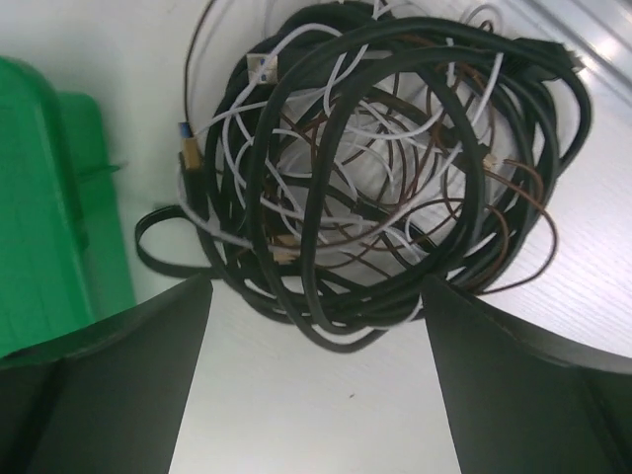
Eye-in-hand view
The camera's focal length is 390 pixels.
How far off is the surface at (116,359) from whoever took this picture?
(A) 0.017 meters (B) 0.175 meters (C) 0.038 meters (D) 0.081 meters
D
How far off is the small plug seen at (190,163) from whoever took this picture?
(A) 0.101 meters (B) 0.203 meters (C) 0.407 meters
B
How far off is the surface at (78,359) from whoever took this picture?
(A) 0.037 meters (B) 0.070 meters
B
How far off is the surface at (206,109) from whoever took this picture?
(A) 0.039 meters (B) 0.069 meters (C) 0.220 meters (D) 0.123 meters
C
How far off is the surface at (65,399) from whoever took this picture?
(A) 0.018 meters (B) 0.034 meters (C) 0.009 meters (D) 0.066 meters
D
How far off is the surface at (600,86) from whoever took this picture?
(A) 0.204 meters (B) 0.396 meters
A
